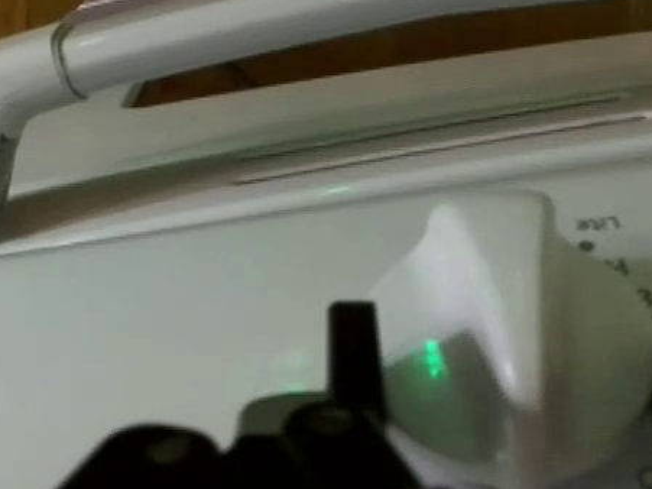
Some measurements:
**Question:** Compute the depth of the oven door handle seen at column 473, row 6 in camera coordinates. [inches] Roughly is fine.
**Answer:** ~10 inches.

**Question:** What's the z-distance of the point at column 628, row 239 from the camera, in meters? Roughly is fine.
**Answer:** ~0.21 meters.

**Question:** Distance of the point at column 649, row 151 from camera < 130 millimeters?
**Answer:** No.

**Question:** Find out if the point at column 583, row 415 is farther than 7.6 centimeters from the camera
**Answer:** Yes.

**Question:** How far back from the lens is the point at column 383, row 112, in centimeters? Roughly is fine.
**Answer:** ~32 centimeters.

